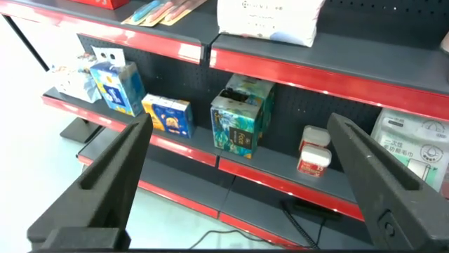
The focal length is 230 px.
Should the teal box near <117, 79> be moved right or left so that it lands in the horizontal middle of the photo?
Right
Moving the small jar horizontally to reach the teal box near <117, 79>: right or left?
Left
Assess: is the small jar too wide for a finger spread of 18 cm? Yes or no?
No
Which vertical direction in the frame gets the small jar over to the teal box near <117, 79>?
Up
